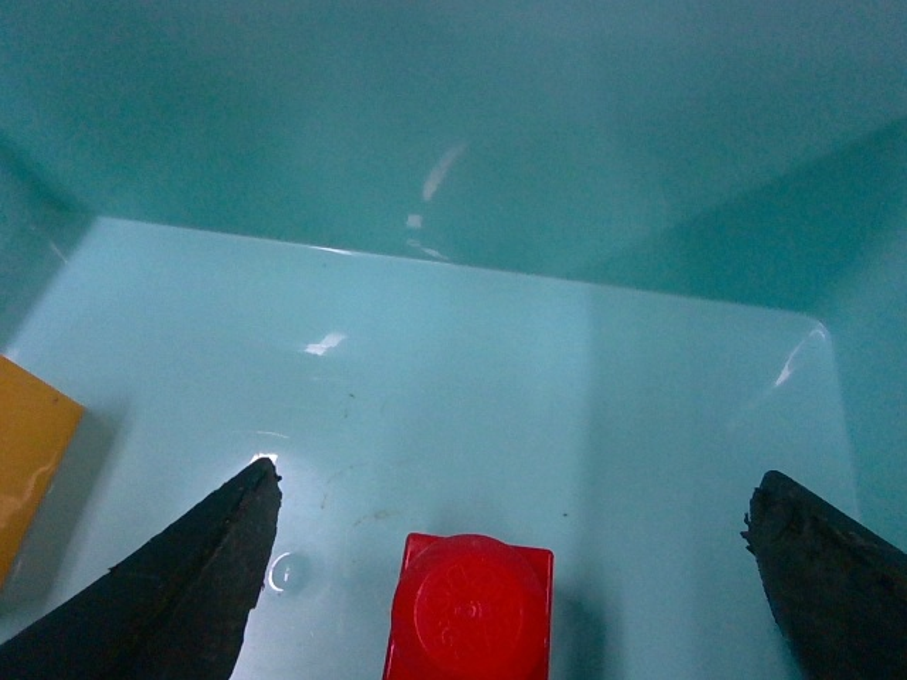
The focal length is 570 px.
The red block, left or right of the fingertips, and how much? Maybe 0.8 cm left.
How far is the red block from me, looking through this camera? It's about 9.3 cm away.
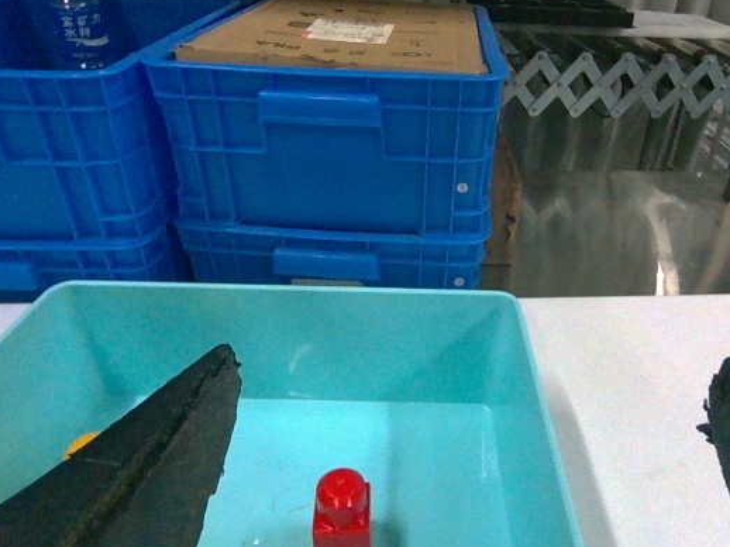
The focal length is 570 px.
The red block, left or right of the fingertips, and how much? Maybe 5.2 cm left.
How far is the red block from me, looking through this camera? It's about 29.3 cm away.
